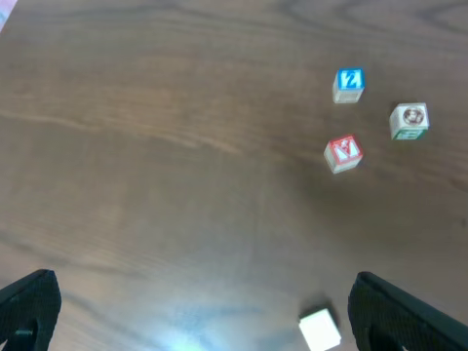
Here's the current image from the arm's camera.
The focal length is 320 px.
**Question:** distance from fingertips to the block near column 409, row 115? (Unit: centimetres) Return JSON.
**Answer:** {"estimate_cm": 37.7}

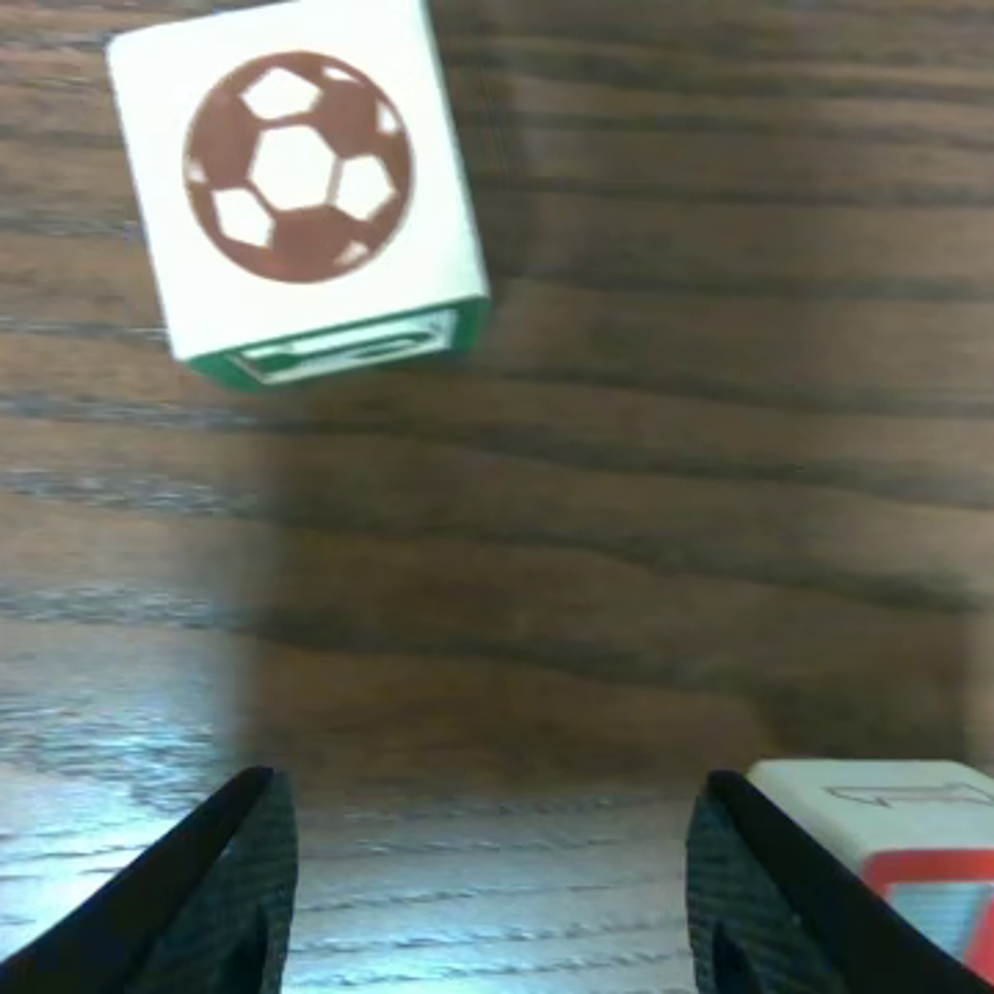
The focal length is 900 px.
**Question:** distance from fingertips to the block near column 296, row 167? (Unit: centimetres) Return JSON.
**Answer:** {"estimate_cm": 6.7}

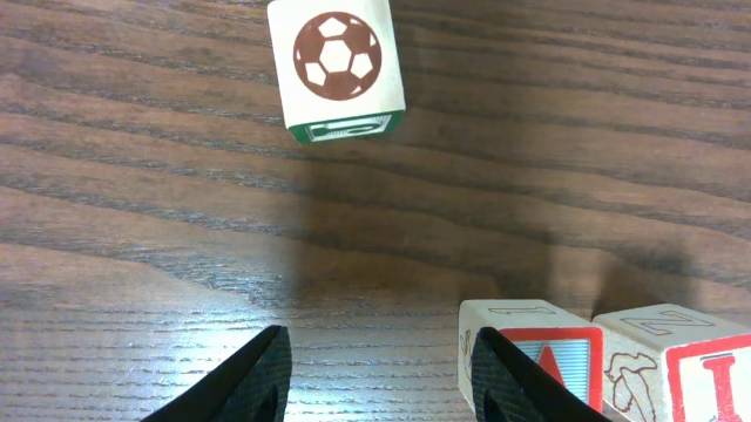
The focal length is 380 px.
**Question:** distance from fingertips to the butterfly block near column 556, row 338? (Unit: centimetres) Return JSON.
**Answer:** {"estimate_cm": 4.7}

